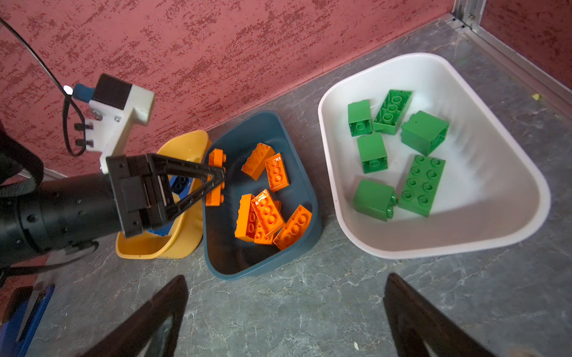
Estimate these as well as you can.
In camera coordinates, the white container at (495, 185) has a depth of 8.0 in.
In camera coordinates, pixel (357, 87) has a depth of 12.2 in.
In camera coordinates, pixel (204, 102) has a depth of 20.1 in.
In camera coordinates, pixel (351, 202) has a depth of 10.7 in.
In camera coordinates, pixel (429, 183) has a depth of 8.9 in.
In camera coordinates, pixel (498, 54) has a depth of 12.9 in.
The additional distance from the camera to pixel (149, 148), beyond pixel (259, 338), is 14.7 in.
